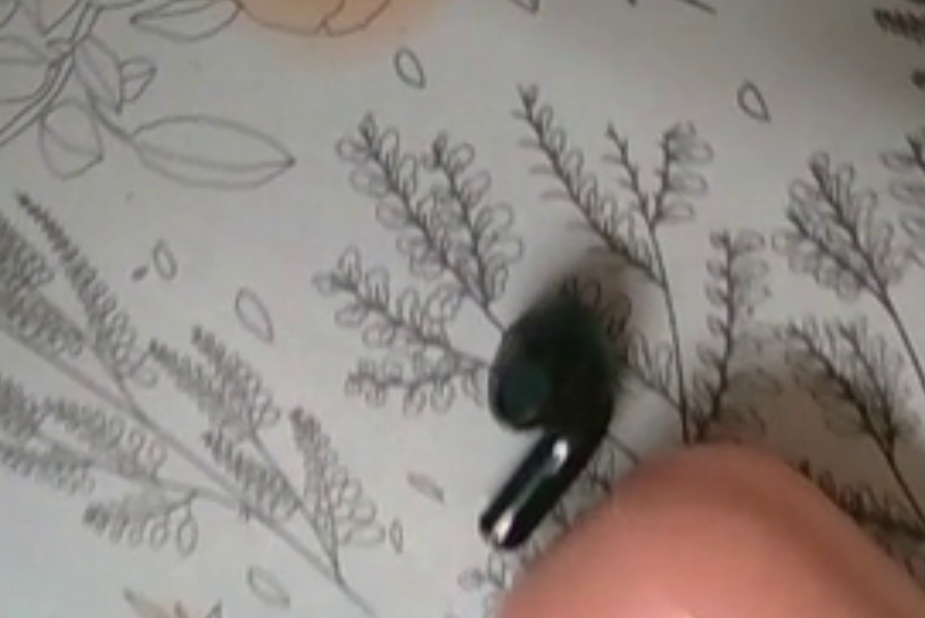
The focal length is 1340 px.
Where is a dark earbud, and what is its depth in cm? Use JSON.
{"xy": [551, 377], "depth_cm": 13.9}
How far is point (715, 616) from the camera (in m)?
0.133
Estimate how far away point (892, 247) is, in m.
0.139
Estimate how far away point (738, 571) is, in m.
0.132
